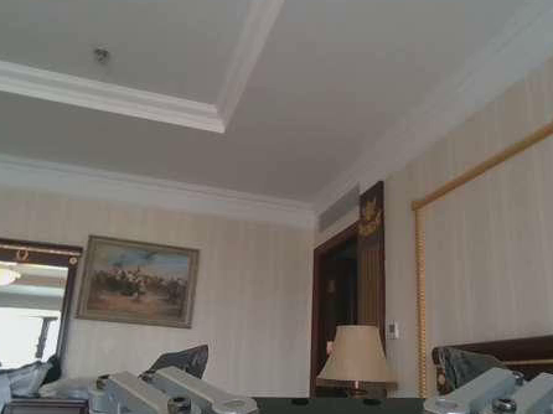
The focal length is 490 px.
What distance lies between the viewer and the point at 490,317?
77.79 inches

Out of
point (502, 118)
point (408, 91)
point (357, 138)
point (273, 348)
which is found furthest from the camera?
point (273, 348)

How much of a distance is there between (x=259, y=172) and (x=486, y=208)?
1931 millimetres

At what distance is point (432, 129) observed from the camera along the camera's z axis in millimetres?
2652

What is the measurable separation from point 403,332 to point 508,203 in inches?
38.08

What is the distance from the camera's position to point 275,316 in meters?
3.867

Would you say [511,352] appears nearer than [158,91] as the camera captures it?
Yes

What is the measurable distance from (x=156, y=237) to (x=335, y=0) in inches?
92.93

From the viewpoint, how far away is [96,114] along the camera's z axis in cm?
300.5

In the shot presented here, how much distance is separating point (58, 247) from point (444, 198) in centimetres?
264.6

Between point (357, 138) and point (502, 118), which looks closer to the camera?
point (502, 118)

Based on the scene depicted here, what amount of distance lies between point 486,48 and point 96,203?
2862mm

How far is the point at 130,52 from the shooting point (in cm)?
262.6

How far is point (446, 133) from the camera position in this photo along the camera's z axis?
2523 mm

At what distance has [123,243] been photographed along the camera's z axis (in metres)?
3.704

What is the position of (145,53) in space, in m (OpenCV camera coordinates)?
(-0.679, -0.795, 2.629)

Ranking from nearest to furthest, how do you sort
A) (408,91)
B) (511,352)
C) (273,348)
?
(511,352) < (408,91) < (273,348)

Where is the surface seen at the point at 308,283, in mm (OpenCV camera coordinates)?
(268, 644, 4047)

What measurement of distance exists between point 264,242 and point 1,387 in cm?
209.4

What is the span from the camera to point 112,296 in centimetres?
355.4

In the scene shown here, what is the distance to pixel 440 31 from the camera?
7.173ft

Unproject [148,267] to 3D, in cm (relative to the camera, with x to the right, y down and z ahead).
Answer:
(-96.7, 46.0, 369.9)

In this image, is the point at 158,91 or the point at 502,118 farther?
the point at 158,91
